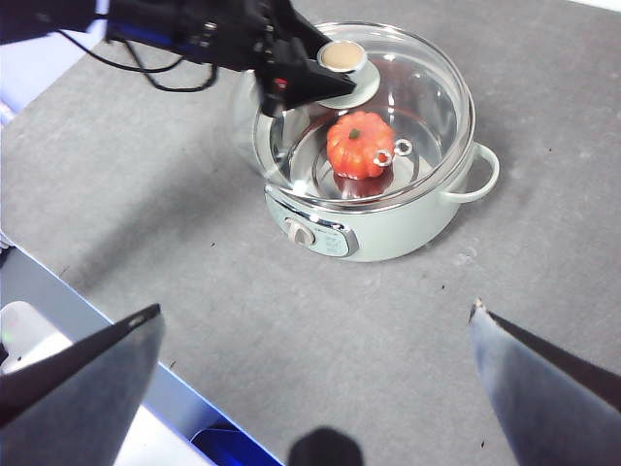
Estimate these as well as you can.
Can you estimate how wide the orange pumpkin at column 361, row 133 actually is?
About 0.074 meters
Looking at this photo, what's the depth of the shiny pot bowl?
About 0.422 meters
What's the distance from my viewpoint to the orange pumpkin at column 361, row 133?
About 0.478 meters
